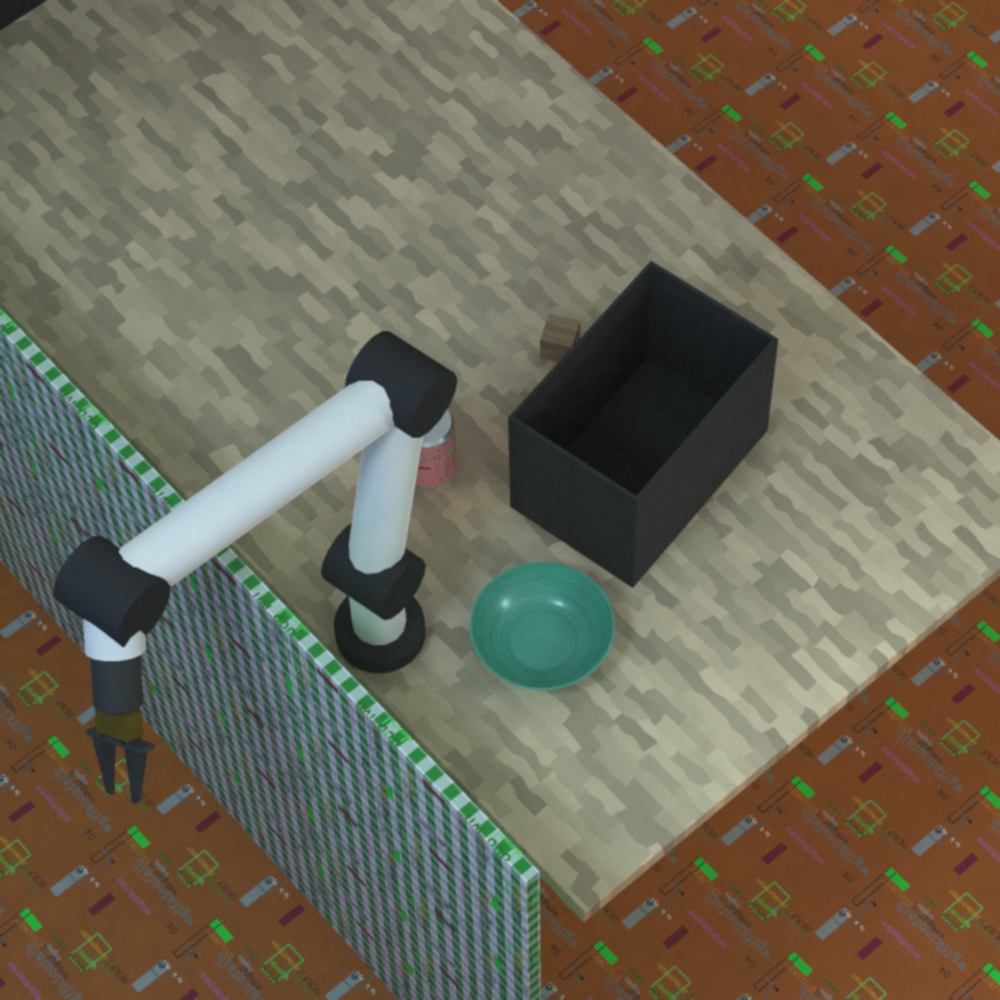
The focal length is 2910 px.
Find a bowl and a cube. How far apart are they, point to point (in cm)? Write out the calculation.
Bowl: pixel (542, 626), depth ≈ 372.3 cm
Cube: pixel (558, 337), depth ≈ 390.0 cm
Gap in the image plane ≈ 38.0 cm
Depth gap = 390.0 − 372.3 = 17.7 cm
Total distance = √(gap in the image plane² + depth gap²) = √(38.0² + 17.7²) = 41.9 cm
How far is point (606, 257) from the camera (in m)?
4.019
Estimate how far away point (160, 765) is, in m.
4.369
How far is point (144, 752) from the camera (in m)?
3.259
